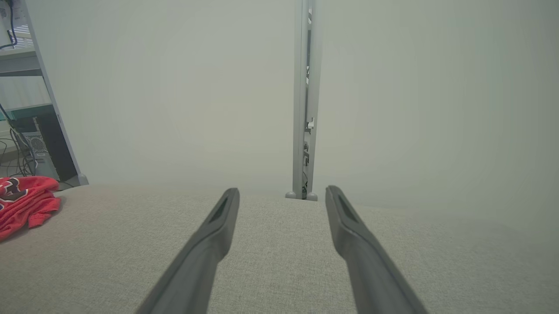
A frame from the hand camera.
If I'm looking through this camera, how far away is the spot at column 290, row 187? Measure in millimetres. 742 mm.
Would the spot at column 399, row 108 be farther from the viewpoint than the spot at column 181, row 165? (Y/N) N.
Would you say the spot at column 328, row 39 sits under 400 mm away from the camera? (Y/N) N.
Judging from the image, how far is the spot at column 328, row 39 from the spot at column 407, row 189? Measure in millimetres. 495 mm.
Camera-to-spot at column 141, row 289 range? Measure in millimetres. 240 mm.
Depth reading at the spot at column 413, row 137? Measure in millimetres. 607 mm.
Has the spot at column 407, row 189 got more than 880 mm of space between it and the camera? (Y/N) N.
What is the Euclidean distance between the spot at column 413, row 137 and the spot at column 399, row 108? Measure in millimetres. 91 mm.
